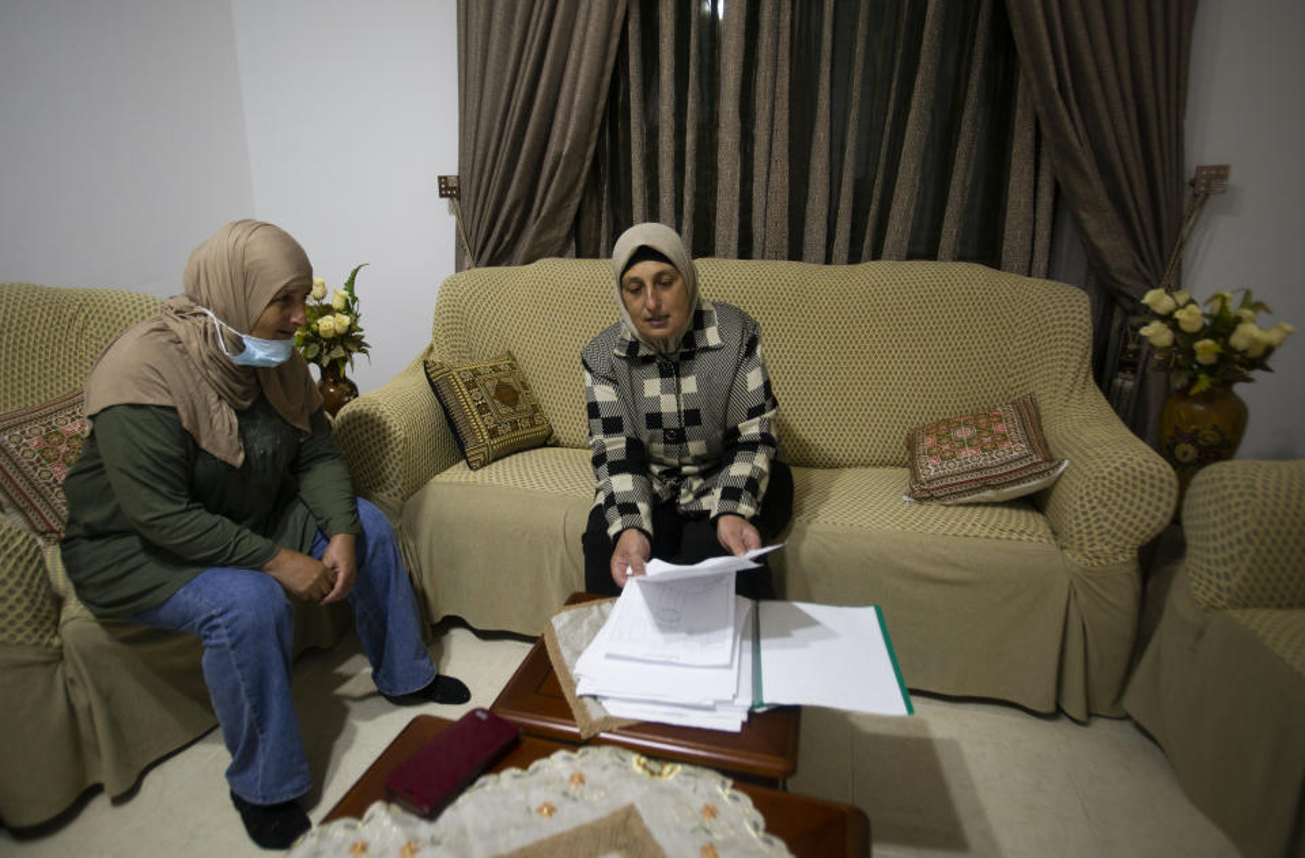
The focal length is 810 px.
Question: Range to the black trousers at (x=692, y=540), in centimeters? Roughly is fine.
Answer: 172 centimeters

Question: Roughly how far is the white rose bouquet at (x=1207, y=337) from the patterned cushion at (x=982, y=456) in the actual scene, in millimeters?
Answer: 589 millimeters

